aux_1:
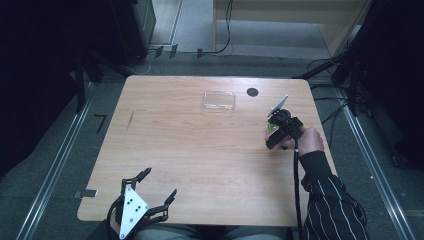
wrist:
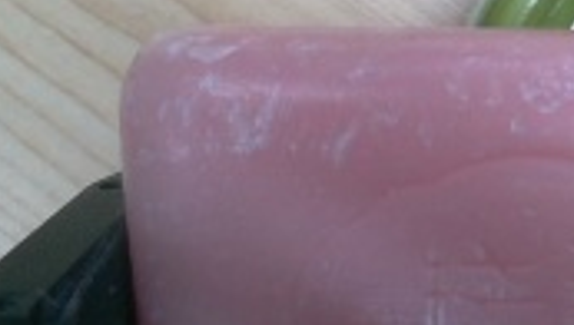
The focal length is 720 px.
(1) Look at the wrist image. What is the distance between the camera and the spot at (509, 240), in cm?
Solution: 6.4
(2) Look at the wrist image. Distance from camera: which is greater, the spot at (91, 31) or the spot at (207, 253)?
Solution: spot at (91, 31)
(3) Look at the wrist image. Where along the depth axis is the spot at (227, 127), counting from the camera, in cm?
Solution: 6.7
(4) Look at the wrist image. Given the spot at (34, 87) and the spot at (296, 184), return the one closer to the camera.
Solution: spot at (296, 184)
